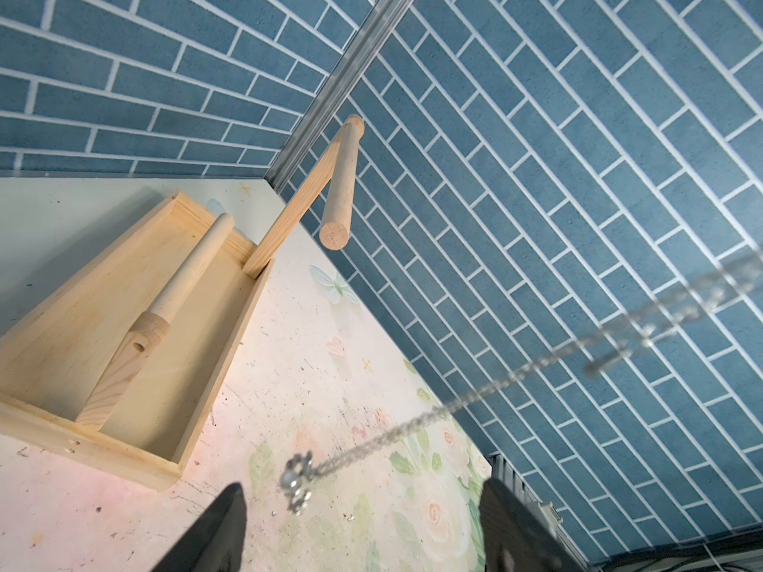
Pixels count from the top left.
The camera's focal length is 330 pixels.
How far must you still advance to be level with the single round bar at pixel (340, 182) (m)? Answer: 0.186 m
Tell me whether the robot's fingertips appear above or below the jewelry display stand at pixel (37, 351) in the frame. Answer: Below
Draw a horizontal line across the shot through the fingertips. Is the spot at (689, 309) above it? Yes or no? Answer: Yes
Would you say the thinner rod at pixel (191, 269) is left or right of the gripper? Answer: Left
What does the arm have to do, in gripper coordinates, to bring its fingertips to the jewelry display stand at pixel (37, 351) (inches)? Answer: 10.3 in left, 2.8 in down, 6.2 in forward
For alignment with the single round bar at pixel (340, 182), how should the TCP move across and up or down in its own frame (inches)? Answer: 0.7 in left, 1.8 in up
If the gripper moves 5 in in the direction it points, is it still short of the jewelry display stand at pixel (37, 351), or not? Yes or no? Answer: Yes
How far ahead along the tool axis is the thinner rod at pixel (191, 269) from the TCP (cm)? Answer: 15.4 cm
